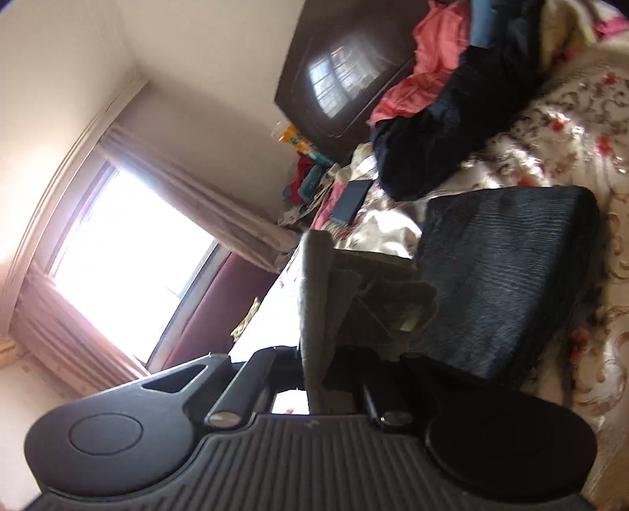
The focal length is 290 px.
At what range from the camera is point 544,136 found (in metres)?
0.242

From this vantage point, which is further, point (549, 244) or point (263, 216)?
point (263, 216)

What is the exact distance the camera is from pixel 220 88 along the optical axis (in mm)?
1757

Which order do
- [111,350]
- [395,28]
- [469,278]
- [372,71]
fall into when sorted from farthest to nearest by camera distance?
[111,350] → [372,71] → [395,28] → [469,278]

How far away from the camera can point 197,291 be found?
2330mm

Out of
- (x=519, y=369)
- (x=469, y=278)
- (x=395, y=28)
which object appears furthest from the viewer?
(x=395, y=28)

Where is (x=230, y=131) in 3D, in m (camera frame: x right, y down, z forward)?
(-0.672, -1.092, 2.180)

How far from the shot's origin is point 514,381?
0.167 metres

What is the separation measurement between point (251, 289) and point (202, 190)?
882 millimetres

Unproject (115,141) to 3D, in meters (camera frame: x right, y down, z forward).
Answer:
(-1.743, -1.086, 2.009)

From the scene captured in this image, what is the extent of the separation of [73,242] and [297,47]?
8.492ft

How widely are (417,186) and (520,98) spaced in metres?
0.227

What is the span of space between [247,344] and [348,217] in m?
0.604

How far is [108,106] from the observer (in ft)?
6.155

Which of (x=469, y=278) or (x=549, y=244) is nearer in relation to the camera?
(x=549, y=244)

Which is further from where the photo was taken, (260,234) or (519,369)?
(260,234)

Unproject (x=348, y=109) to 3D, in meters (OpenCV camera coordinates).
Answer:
(0.159, -0.669, 1.142)

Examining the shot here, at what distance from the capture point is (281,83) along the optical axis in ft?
4.204

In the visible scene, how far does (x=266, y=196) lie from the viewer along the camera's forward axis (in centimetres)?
226.6

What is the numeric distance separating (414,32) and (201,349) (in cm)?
235.2

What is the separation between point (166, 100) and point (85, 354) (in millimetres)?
2415

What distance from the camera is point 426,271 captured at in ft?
0.998

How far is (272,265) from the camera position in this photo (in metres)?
2.209
